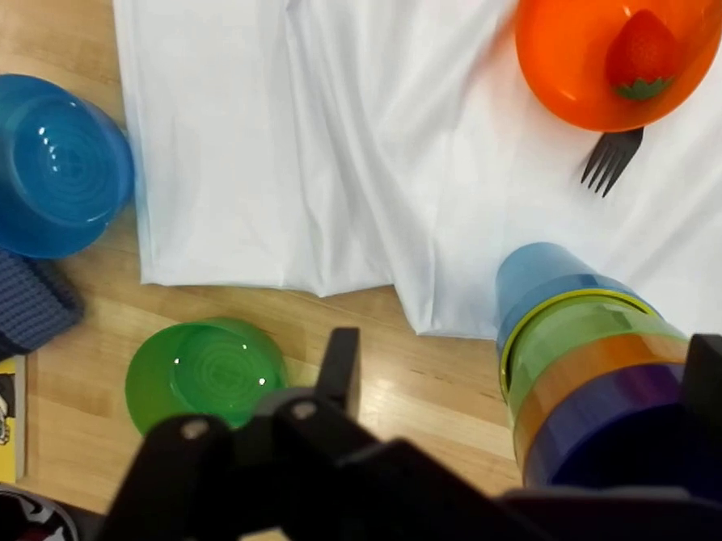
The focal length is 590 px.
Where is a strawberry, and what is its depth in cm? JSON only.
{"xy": [642, 52], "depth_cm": 35.1}
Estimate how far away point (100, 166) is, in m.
0.428
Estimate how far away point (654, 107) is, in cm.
36.4
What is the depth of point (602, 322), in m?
0.239
